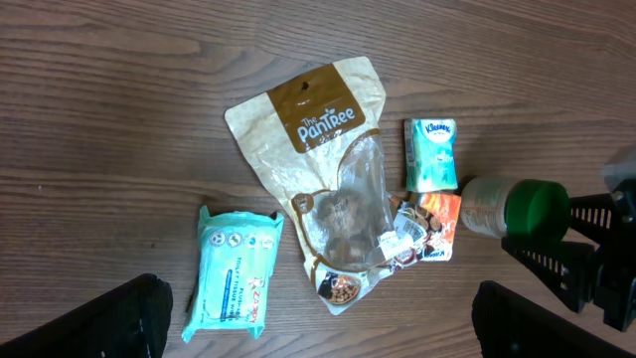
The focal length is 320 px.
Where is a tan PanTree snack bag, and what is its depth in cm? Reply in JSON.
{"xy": [303, 127], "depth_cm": 28.5}
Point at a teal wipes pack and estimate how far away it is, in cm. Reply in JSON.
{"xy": [239, 235], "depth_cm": 29.3}
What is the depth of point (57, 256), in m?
0.27
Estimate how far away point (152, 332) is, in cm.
9.1
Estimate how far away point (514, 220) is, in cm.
30.2
